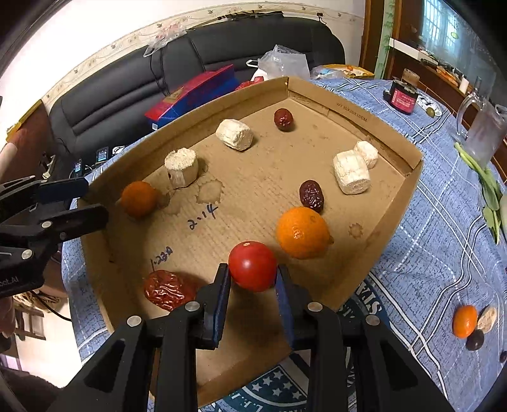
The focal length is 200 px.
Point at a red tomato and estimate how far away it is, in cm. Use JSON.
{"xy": [253, 265], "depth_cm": 10.5}
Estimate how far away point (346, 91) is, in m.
0.254
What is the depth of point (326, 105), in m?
0.200
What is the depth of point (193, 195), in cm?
16.5
